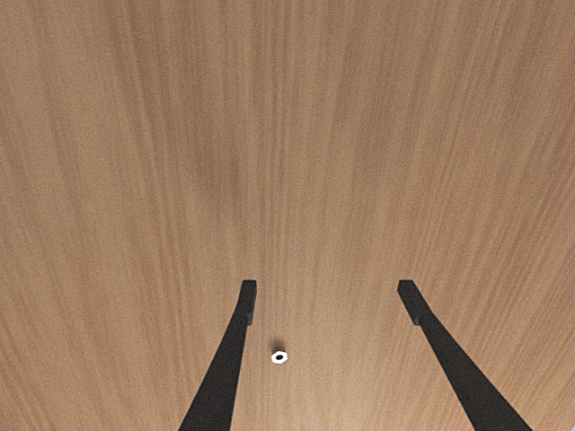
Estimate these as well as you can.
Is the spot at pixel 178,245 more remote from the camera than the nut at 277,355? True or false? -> false
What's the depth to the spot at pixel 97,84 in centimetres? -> 12.3 centimeters
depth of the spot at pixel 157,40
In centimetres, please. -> 12.0 centimeters
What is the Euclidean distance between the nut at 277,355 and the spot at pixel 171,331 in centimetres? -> 7.4 centimeters
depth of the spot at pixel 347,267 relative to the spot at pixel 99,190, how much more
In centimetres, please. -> 4.0 centimeters
